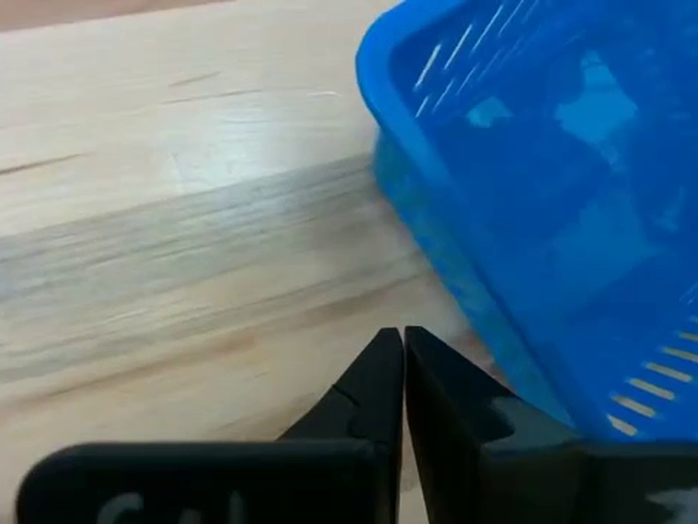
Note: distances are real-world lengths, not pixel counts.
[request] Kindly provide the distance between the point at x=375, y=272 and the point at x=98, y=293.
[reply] 0.065 m
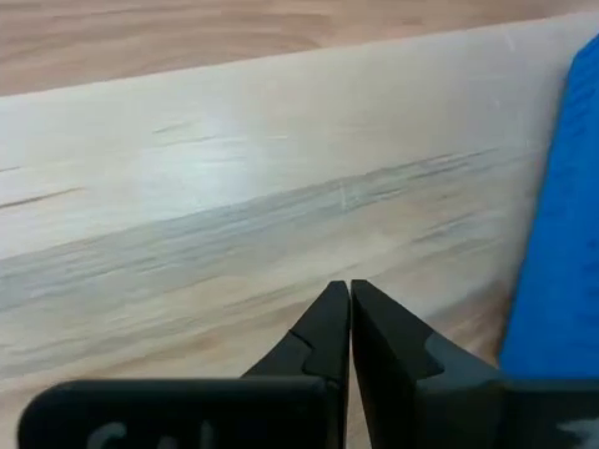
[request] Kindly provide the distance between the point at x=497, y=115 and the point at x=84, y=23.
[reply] 0.141 m
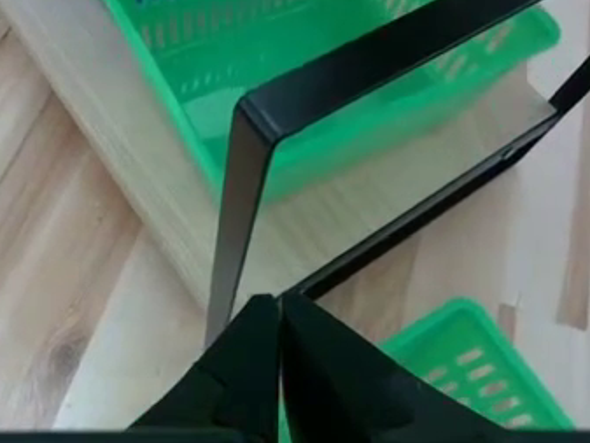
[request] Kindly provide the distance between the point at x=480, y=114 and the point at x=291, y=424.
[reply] 0.229 m
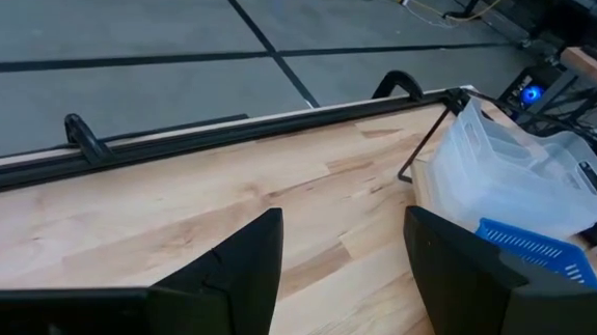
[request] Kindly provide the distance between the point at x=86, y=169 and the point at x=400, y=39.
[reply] 3.418 m
